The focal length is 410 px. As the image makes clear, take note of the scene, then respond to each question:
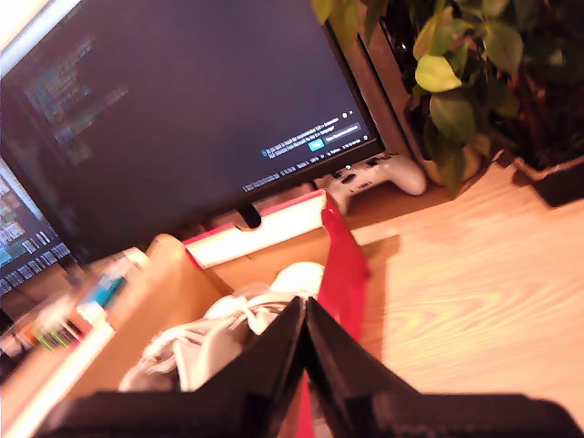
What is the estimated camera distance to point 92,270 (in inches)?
34.51

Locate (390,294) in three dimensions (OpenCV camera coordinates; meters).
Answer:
(0.094, 0.077, 0.421)

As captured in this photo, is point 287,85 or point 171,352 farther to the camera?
point 287,85

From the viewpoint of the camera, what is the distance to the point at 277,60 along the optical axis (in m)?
0.433

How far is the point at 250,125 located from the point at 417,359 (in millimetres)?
303

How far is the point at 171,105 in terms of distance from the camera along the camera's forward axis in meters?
0.498

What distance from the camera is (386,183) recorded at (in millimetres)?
637

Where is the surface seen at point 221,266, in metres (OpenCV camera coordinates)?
(-0.097, 0.061, 0.529)

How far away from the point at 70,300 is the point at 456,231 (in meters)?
0.703

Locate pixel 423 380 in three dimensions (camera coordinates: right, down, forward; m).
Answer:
(0.096, 0.124, 0.318)

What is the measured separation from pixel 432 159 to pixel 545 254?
6.72 inches

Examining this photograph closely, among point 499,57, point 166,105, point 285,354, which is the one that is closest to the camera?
point 285,354

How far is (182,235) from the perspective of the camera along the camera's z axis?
24.21 inches

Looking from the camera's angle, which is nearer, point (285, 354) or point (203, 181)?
point (285, 354)

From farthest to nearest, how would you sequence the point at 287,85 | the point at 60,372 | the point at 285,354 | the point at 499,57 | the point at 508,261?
1. the point at 60,372
2. the point at 287,85
3. the point at 508,261
4. the point at 499,57
5. the point at 285,354

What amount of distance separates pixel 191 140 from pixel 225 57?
11.4 centimetres

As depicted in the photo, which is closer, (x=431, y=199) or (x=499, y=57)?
(x=499, y=57)

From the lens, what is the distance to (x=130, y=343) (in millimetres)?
427

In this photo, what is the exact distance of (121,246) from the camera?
2.144ft

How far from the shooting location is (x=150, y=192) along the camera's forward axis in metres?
0.576

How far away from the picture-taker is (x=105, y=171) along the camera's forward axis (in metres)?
0.583

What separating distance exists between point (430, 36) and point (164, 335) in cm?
35.8

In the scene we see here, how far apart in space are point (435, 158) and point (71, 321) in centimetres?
66.9
